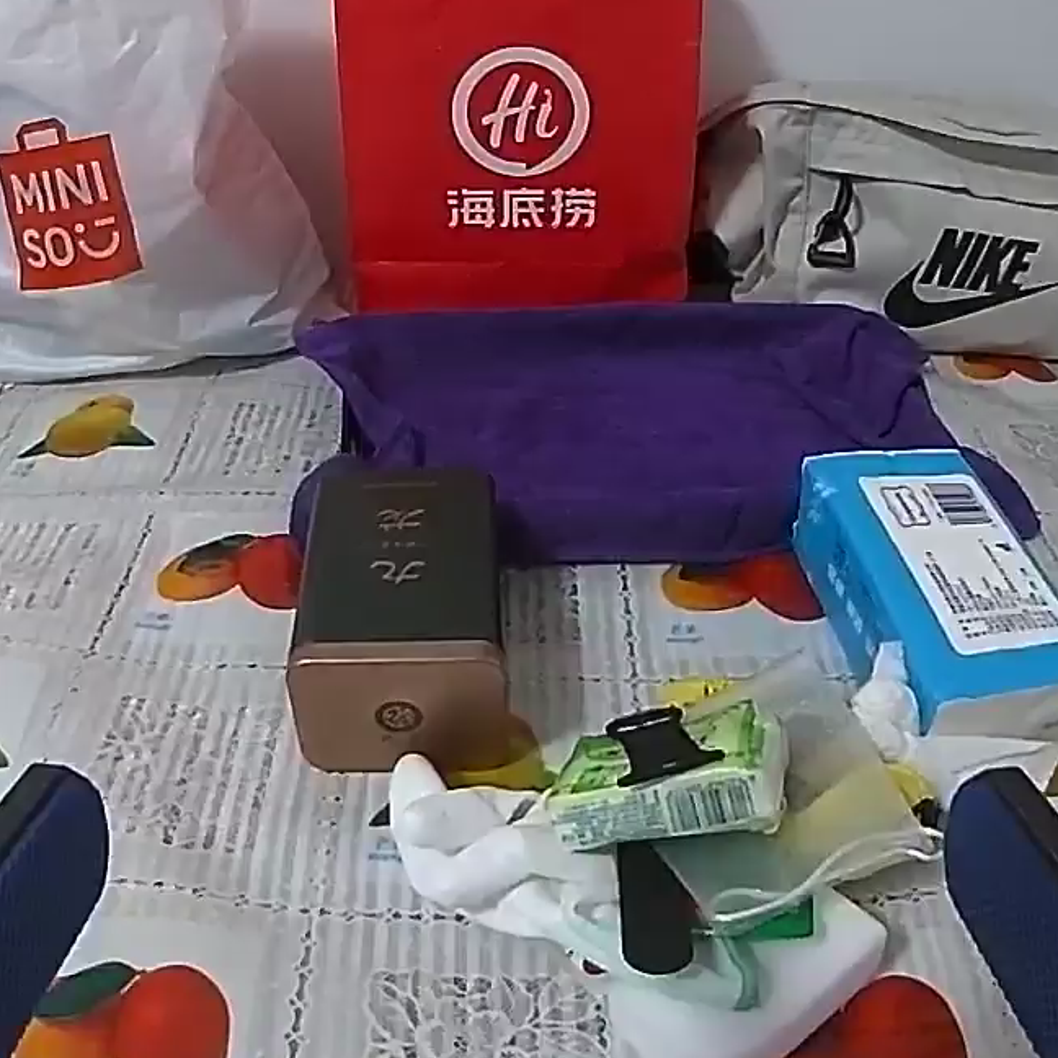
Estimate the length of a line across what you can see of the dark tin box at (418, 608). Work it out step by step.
Real size ~ 7.8 cm
Endpoints: (294, 621), (500, 601)
Apparent size = sqrt((500 - 294)**2 + (621 - 601)**2) = 207 px
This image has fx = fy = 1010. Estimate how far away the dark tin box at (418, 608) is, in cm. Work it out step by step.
Depth = focal length * real size / apparent size = 1010 * 7.8 / 207 = 38.1 cm
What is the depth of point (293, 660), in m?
0.352
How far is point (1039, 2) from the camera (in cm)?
68.0
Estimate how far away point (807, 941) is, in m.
0.287
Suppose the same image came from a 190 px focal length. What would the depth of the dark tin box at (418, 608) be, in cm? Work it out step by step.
Depth = focal length * real size / apparent size = 190 * 7.8 / 207 = 7.2 cm
